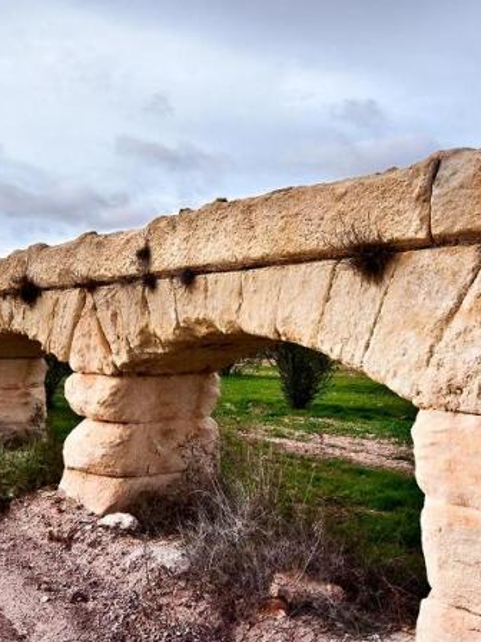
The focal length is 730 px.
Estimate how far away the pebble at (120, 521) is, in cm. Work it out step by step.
Edges: (96, 521), (138, 521)
Real size ~ 30.6 cm
Apparent size = 138 - 96 = 42 px
Depth = focal length * real size / apparent size = 730 * 30.6 / 42 = 531.9 cm
